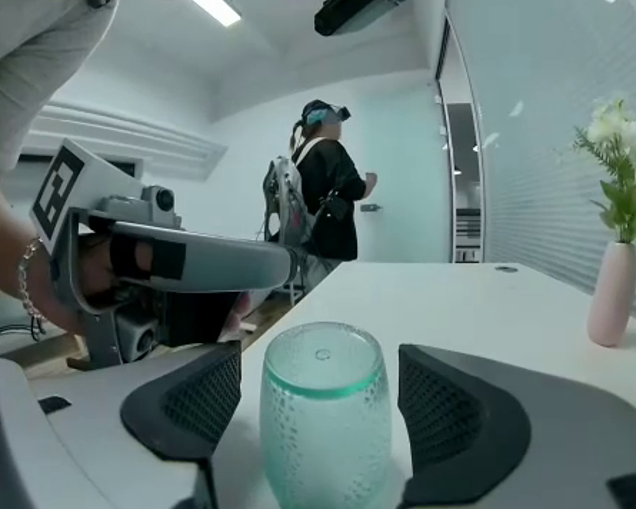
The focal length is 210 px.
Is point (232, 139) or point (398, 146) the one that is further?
point (232, 139)

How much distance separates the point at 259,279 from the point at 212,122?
3681 mm

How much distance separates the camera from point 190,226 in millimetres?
2802

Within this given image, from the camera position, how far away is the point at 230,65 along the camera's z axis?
7.908 feet

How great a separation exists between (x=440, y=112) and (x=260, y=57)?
2.555 metres

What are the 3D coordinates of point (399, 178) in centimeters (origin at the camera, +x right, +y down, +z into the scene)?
(82.7, -76.5, 204.8)

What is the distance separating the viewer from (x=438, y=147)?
73.01 inches

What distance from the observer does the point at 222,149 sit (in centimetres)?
274.3

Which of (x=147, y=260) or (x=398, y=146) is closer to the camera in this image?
(x=147, y=260)

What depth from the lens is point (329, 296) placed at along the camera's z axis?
0.462 meters

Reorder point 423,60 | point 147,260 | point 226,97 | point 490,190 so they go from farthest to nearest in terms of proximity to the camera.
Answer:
point 226,97 > point 423,60 > point 490,190 > point 147,260

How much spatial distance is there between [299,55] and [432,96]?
1.774 meters

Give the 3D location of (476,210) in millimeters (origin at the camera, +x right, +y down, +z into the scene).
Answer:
(1753, -459, 2075)

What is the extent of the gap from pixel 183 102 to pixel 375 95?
2534 mm

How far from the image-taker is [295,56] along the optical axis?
220.6cm

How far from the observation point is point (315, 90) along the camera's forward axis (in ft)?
7.178

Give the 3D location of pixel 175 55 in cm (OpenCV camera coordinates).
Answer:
(-192.2, -265.5, 192.0)

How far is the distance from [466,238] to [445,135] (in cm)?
113.3

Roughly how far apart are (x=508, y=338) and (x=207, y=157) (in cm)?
361.8

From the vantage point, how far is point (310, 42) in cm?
210.8

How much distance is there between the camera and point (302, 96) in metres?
2.254

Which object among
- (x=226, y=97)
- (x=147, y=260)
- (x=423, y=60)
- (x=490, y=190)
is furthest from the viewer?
(x=226, y=97)

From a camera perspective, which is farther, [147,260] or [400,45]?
[400,45]
